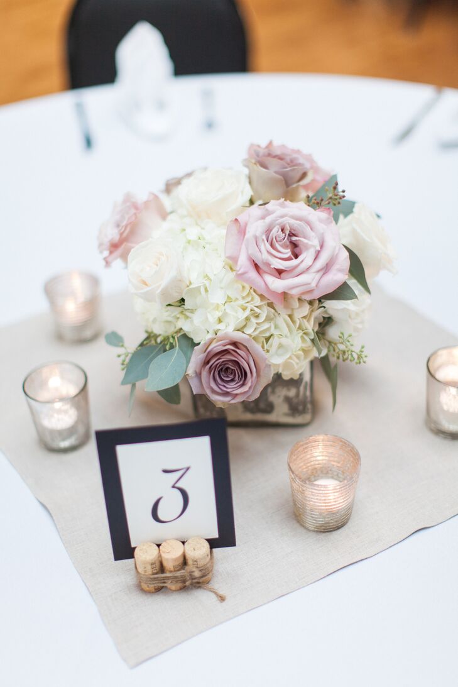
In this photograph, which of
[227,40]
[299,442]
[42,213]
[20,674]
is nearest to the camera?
[20,674]

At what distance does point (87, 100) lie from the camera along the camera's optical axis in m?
1.80

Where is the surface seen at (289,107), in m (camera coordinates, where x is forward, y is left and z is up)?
(1.77, -0.14, 0.56)

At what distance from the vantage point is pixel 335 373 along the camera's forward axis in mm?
1016

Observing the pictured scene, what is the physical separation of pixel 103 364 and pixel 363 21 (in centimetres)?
363

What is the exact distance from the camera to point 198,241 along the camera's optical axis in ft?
3.07

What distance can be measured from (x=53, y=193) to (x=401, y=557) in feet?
3.61

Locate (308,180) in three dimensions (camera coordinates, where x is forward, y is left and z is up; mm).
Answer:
(997, -107, 219)

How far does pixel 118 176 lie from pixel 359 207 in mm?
815

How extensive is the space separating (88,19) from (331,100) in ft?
2.19

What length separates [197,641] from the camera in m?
0.78

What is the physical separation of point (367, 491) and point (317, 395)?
20 centimetres

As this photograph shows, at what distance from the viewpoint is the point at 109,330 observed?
127 centimetres

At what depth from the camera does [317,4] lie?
14.2 feet

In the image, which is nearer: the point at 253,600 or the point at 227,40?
the point at 253,600

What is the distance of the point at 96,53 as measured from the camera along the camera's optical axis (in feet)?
6.43

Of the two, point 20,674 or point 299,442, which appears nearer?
point 20,674

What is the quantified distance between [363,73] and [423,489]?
130 inches

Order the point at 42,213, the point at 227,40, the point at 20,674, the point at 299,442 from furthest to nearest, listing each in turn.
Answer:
the point at 227,40 > the point at 42,213 > the point at 299,442 > the point at 20,674

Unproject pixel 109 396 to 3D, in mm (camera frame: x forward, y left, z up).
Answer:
(1134, 183, -81)

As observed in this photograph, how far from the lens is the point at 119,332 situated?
4.16ft

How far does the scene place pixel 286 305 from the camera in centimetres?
89
